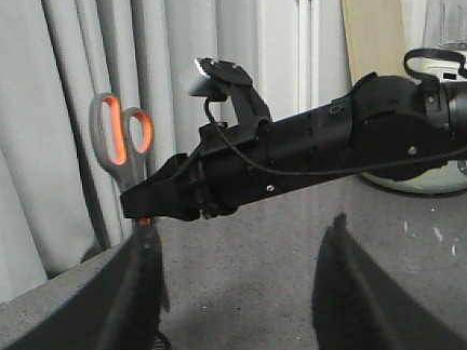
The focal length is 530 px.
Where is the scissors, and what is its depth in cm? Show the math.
Location: (122, 160)
Edges: (121, 112), (121, 191)
Size in the image = 191 - 112 = 79 px
Physical size ≈ 7.2 cm
Distance from the camera = focal length × physical size / size in the image = 530 × 7.2 / 79 = 48.3 cm
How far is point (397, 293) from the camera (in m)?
0.086
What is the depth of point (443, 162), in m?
0.351
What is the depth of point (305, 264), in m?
0.768
